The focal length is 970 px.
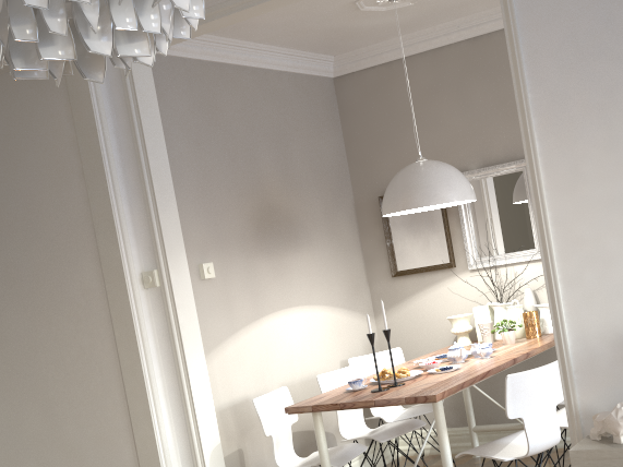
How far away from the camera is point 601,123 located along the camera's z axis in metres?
3.64

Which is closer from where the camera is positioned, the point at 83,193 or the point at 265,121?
the point at 83,193

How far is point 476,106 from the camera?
6214mm

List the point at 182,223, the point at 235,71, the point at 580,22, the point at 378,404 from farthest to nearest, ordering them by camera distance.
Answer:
the point at 235,71
the point at 182,223
the point at 378,404
the point at 580,22

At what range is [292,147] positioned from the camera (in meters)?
6.26

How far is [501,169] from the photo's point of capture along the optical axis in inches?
241

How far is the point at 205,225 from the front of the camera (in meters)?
5.44

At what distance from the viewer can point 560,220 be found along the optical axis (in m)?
3.75

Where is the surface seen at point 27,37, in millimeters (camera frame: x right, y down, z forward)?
(-362, -249, 1303)

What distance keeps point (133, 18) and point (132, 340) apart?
3.72 metres

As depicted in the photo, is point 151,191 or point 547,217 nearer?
point 547,217

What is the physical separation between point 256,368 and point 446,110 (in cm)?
211

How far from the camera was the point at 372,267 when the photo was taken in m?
6.72

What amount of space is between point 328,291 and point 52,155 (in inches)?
79.8

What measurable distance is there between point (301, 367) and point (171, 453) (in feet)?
4.10

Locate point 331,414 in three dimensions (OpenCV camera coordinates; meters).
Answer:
(0.12, 1.15, 6.12)

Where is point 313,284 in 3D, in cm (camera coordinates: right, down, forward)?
(1, 33, 620)

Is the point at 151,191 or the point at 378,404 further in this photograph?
the point at 151,191

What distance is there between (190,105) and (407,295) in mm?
2037

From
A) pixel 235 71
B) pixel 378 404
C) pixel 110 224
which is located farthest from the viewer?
pixel 235 71

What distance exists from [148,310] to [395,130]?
237 centimetres

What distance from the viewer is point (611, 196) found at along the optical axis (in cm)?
363

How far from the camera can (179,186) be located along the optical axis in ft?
17.5
